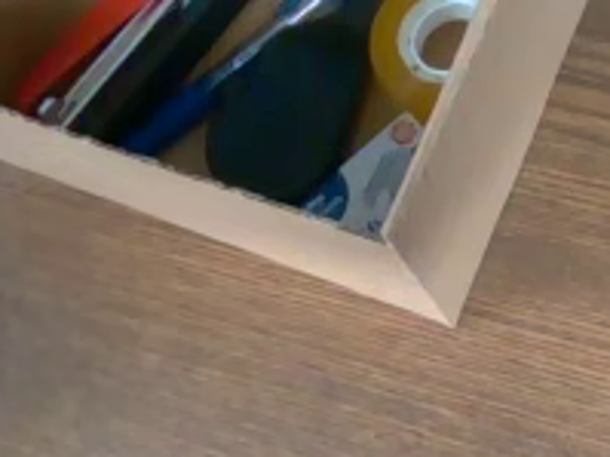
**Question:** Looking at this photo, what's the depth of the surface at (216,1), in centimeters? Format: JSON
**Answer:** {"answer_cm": 37}

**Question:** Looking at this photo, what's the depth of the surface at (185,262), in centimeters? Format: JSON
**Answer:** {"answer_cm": 37}

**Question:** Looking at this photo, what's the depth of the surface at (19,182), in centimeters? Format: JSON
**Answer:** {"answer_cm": 40}

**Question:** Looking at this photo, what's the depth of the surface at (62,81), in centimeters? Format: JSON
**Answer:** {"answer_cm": 38}

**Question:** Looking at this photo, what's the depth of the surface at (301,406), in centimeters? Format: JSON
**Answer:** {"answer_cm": 34}

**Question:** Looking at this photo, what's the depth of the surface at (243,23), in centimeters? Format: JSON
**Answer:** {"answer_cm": 39}

